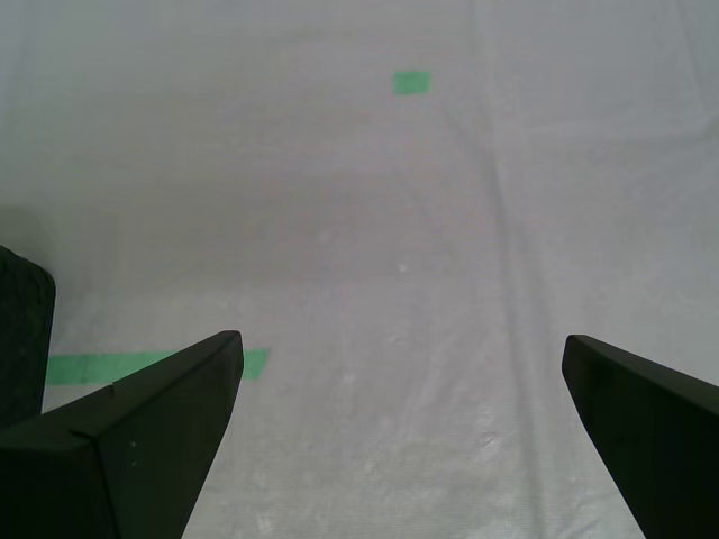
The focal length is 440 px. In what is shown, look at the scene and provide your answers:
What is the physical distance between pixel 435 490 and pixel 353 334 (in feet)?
0.352

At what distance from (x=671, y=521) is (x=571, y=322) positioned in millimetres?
235

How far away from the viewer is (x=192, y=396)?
81 mm

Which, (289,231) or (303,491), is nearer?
(303,491)

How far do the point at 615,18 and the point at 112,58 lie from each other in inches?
16.31

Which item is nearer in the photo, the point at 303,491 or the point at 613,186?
the point at 303,491

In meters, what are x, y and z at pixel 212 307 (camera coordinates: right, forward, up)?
(-0.103, 0.290, -0.024)

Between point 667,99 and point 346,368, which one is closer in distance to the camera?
point 346,368

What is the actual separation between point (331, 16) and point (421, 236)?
204 millimetres

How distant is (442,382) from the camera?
280 millimetres

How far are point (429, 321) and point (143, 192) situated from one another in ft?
0.731

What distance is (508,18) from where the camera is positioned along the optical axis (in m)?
0.361

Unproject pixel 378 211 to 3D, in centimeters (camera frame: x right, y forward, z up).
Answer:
(0.8, 31.1, 4.3)

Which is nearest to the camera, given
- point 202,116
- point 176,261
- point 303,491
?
point 303,491

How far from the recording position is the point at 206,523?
0.254 metres

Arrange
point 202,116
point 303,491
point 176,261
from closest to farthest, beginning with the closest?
point 303,491, point 176,261, point 202,116

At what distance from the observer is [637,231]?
313 millimetres

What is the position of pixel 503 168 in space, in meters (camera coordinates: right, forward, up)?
(0.102, 0.323, 0.076)

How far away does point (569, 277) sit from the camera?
0.302m

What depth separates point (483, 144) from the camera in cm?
32.8

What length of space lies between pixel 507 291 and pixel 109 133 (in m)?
0.313

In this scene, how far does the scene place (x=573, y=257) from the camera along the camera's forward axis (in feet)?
1.002

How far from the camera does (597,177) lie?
0.323 metres
